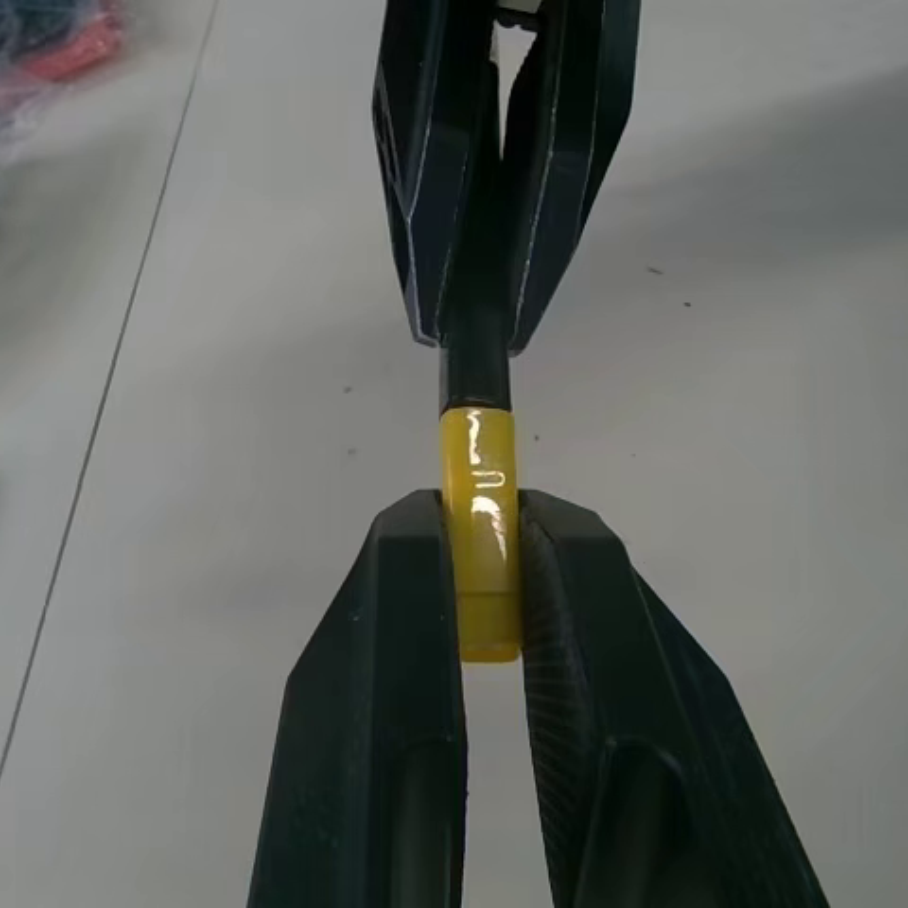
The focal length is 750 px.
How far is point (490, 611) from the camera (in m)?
0.093
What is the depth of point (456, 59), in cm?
11.0
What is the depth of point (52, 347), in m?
0.313
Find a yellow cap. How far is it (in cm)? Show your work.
Position in the image: (483, 540)
Edges: (475, 406), (489, 661)
Apparent size = √((489 − 475)² + (661 − 406)²) = 255 px
Physical size ≈ 3.4 cm
Distance from the camera = focal length × physical size / apparent size = 750 × 3.4 / 255 = 10.0 cm
